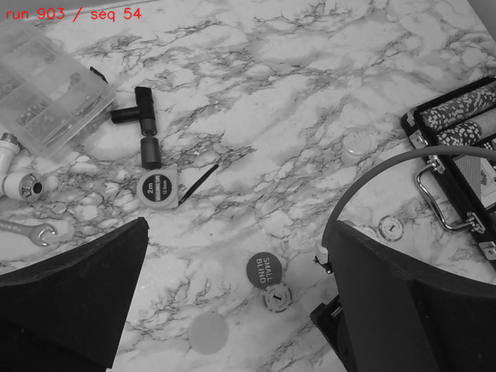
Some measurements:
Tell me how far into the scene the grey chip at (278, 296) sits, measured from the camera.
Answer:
about 16.1 inches
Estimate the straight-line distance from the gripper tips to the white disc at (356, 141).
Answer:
about 16.0 inches
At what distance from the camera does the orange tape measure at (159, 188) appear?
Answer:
about 16.5 inches
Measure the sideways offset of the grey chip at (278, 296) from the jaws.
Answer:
right: 1.8 inches
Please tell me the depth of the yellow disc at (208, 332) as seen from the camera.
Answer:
about 15.3 inches
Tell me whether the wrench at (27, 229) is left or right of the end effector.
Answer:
left
